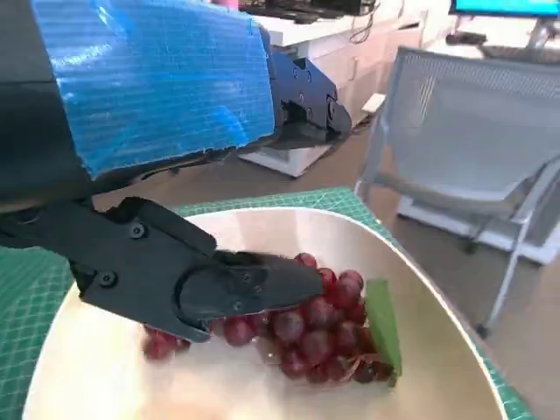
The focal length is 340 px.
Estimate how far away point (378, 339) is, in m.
0.209
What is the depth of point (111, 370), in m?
0.208
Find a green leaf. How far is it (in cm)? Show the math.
Position in the image: (380, 310)
Opposite edges: (374, 281), (394, 383)
Apparent span = sqrt((394 - 374)**2 + (383 - 281)**2) = 104 px
Real span ~ 6.4 cm
Depth = focal length * real span / apparent span = 340 * 6.4 / 104 = 20.9 cm
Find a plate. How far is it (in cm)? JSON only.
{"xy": [92, 374], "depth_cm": 19.4}
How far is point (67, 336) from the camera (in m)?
0.186
